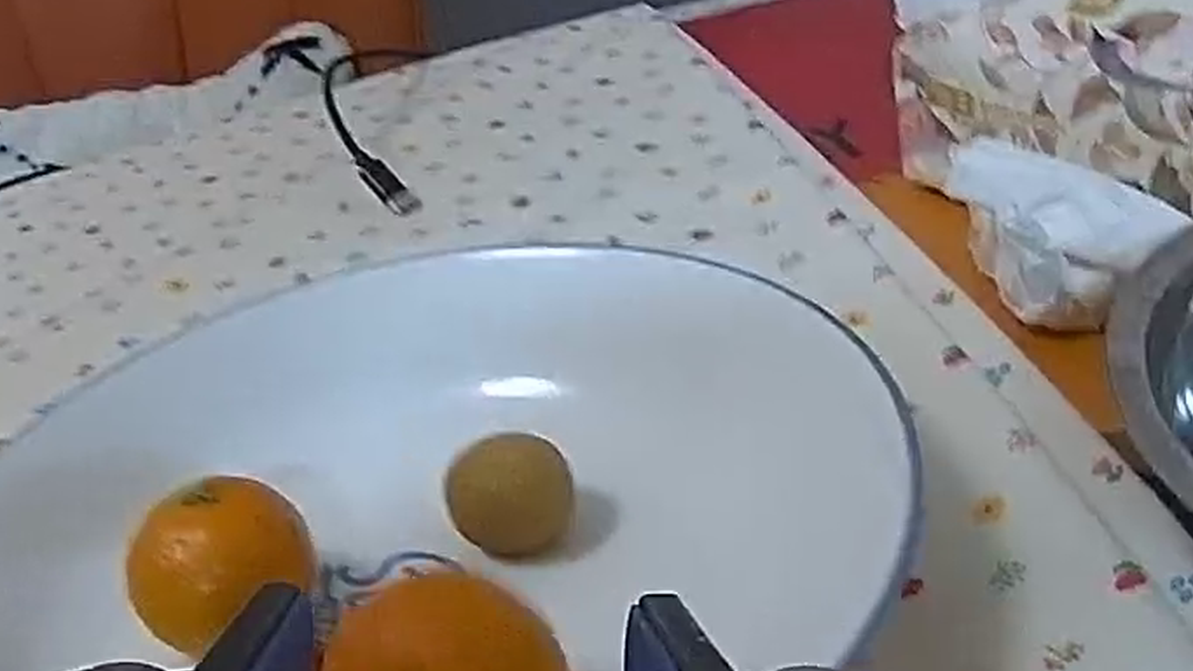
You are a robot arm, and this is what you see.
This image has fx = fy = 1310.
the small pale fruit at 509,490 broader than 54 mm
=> nope
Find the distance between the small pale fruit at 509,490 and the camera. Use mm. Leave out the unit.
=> 271
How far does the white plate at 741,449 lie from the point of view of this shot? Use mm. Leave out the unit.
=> 272
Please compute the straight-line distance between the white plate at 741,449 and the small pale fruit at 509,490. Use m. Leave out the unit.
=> 0.050
